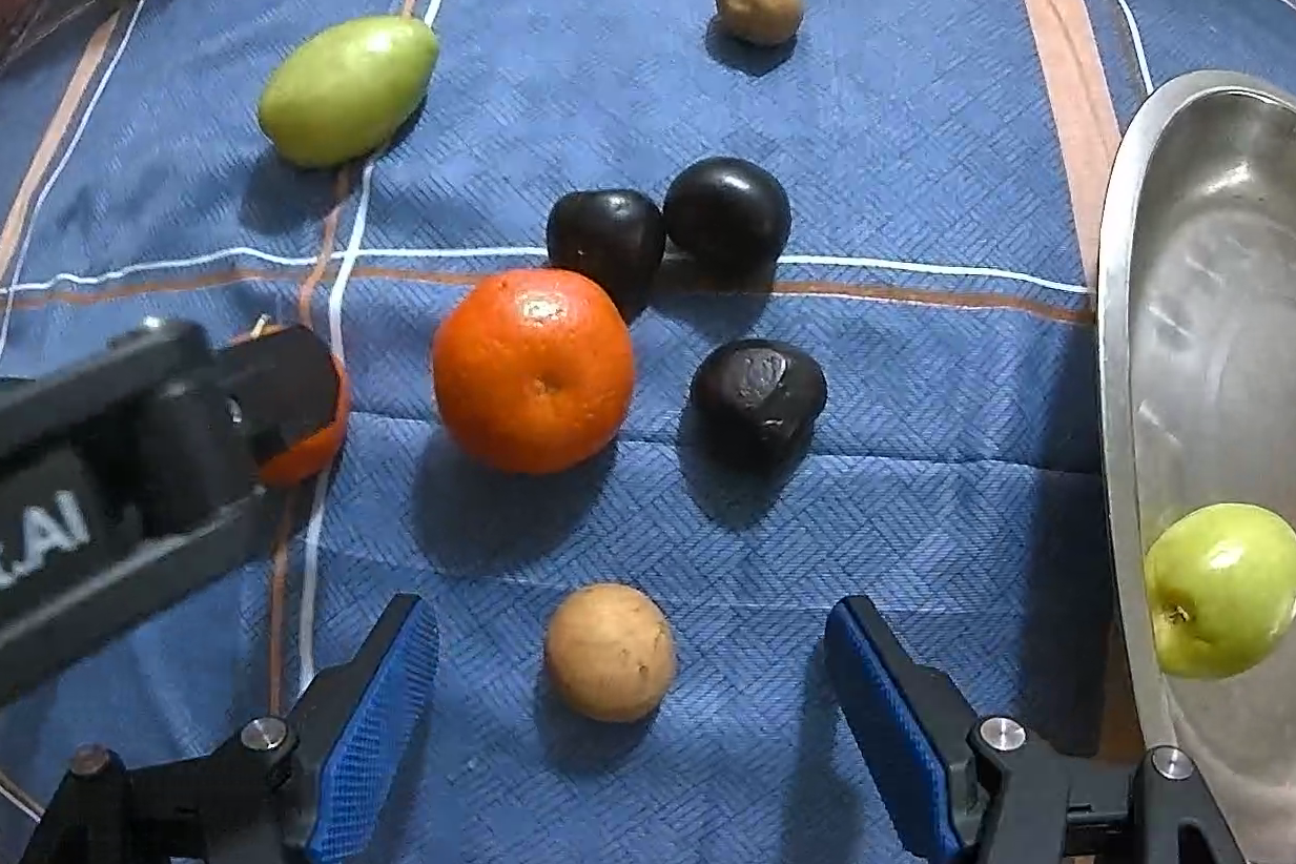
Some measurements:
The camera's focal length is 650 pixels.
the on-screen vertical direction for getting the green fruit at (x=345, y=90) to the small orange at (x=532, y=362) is down
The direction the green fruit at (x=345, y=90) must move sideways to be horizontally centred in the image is right.
